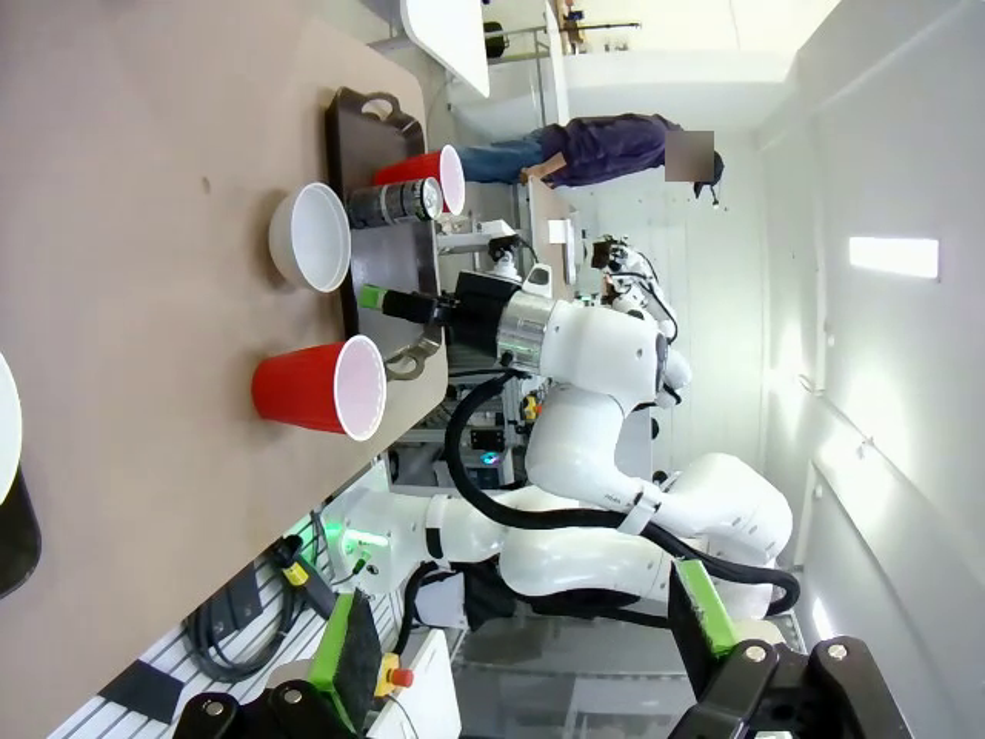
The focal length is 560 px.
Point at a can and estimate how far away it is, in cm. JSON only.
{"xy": [416, 200], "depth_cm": 62.3}
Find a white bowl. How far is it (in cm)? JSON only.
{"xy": [310, 237], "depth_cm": 58.1}
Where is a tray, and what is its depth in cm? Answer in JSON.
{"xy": [394, 257], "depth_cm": 81.2}
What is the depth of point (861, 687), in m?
0.077
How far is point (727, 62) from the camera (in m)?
3.266
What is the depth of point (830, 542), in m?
3.049
